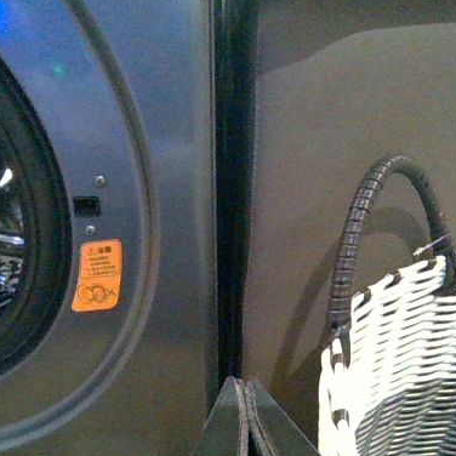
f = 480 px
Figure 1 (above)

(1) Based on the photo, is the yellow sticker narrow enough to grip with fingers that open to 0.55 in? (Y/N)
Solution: N
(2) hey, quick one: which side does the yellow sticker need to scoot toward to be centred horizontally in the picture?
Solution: right
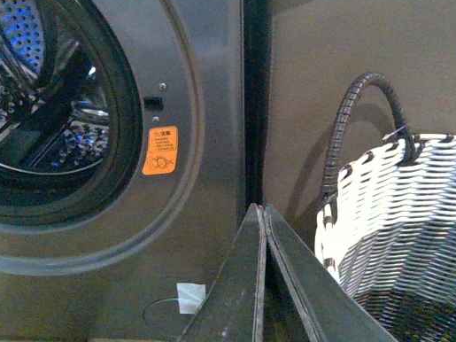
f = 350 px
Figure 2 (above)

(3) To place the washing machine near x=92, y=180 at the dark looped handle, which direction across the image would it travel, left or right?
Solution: right
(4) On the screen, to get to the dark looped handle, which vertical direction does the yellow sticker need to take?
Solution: up
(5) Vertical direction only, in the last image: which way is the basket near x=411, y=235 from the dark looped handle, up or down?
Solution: down
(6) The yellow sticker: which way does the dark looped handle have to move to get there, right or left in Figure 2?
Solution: left
